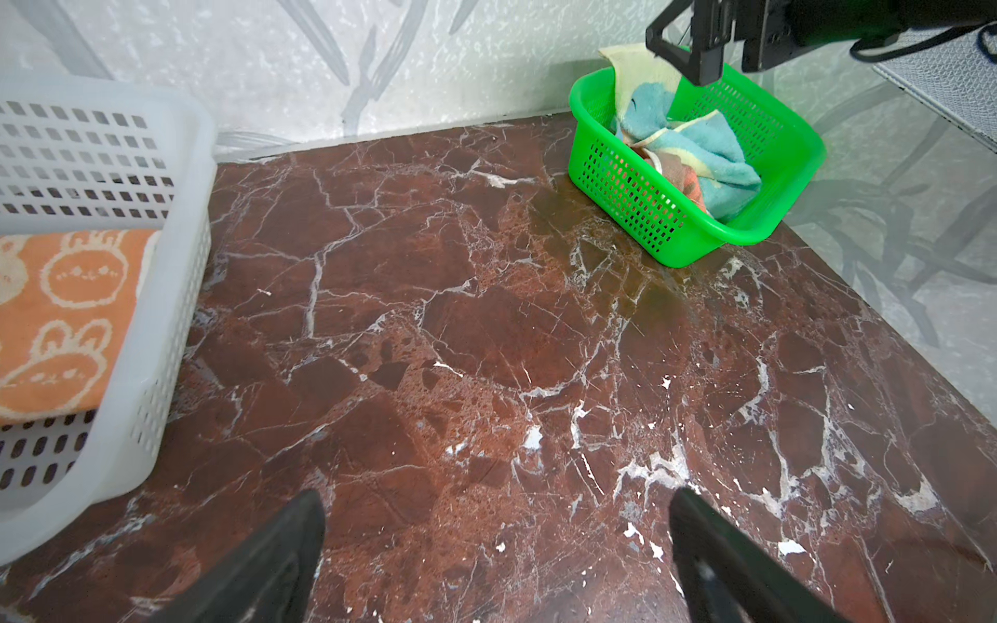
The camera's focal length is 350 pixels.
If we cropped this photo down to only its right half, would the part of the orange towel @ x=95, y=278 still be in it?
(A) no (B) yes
A
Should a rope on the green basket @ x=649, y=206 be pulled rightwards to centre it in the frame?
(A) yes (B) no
B
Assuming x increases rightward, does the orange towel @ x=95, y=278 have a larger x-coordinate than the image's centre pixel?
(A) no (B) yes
A
